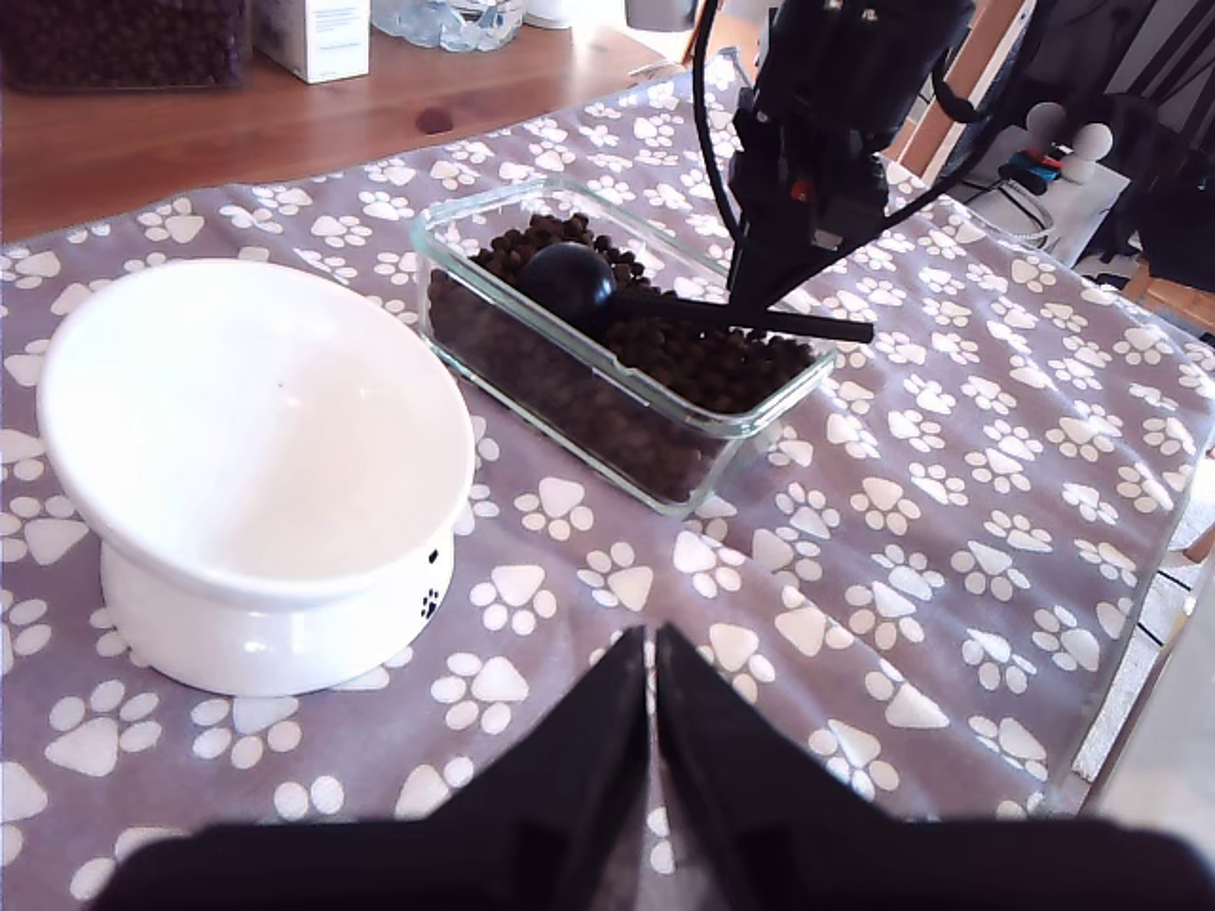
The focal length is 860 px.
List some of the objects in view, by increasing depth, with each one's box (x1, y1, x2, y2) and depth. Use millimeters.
white pet bowl: [38, 260, 475, 695], 299 mm
clear kibble container: [412, 178, 837, 516], 353 mm
rectangular glass container: [0, 0, 252, 91], 502 mm

